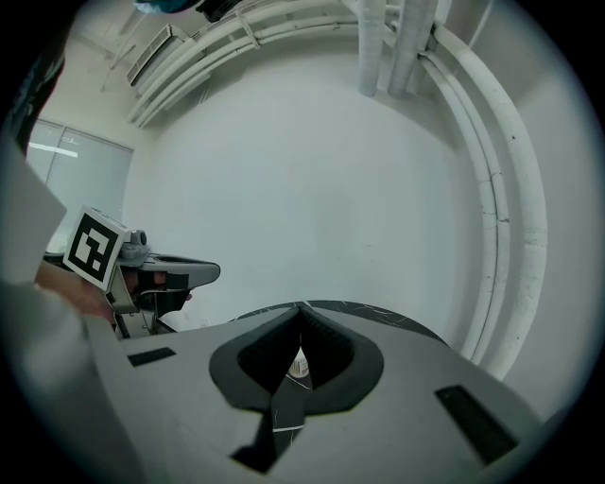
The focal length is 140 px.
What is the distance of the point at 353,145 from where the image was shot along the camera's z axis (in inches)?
25.88

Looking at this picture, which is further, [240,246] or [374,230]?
[240,246]

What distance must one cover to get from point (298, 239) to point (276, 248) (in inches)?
5.26

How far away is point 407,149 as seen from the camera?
23.06 inches

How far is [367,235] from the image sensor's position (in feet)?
2.171

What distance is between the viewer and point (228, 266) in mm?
863

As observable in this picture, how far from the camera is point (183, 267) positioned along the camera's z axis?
14.0cm

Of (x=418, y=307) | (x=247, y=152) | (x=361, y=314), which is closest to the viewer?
(x=361, y=314)

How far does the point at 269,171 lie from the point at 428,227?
3.015 feet

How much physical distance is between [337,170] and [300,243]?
1.410ft

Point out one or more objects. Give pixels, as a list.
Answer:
- container (299,364)

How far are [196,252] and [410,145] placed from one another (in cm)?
158.3

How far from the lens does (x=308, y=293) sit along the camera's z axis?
2.424 ft

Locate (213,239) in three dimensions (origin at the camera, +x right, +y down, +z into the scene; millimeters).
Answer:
(-622, -17, 890)

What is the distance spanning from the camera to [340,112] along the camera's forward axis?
25.98 inches

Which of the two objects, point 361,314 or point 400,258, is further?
point 400,258

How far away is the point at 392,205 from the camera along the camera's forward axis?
0.625 m

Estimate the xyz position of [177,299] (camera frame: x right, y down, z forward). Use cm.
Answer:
(-16.9, 7.7, 14.6)
